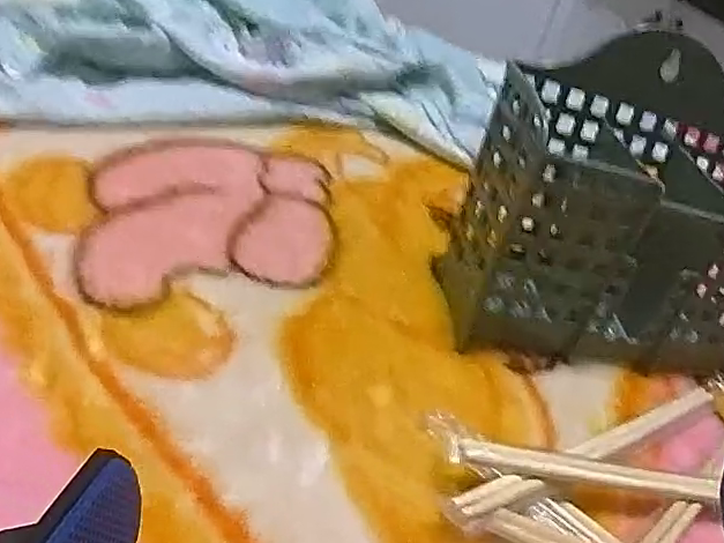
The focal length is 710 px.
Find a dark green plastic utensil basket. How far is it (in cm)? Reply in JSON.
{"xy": [628, 227], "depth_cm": 31.2}
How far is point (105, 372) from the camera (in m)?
0.256
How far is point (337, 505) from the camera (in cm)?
24.2
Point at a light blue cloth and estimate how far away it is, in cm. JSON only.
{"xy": [83, 39], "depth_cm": 42.9}
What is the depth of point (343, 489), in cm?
24.9
